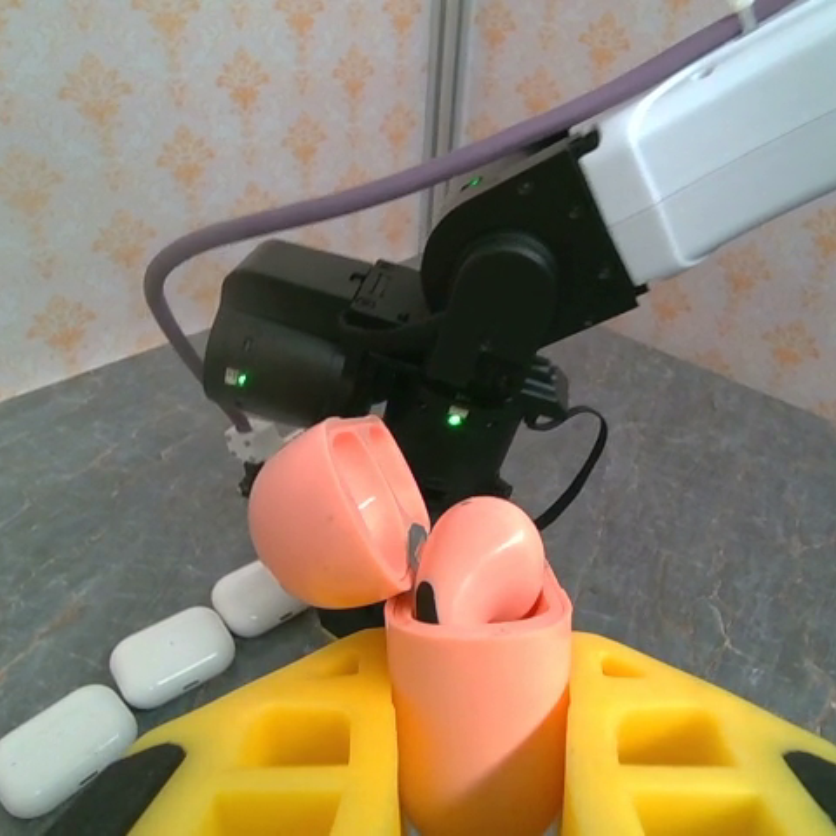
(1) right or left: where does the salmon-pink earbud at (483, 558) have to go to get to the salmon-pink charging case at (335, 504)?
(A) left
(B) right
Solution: A
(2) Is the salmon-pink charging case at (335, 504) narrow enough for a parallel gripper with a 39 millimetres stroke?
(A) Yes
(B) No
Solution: A
